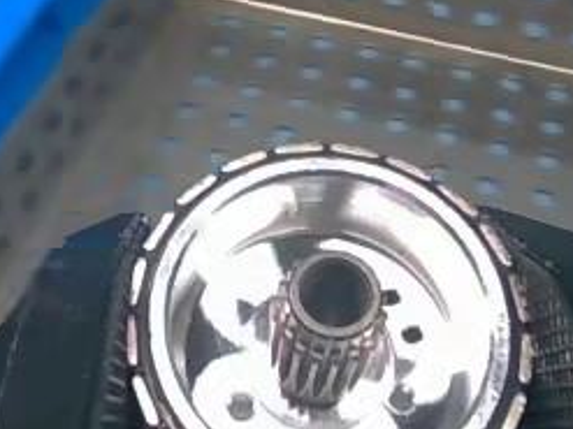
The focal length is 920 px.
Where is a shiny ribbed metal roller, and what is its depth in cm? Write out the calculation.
Location: (332, 346)
Edge pixels: (137, 394), (518, 299)
Apparent size = sqrt((518 - 137)**2 + (394 - 299)**2) = 393 px
Actual size ~ 3.5 cm
Distance from the camera = focal length * actual size / apparent size = 920 * 3.5 / 393 = 8.2 cm
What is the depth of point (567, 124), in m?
0.291
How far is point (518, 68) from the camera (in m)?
0.308
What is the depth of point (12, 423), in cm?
6.7
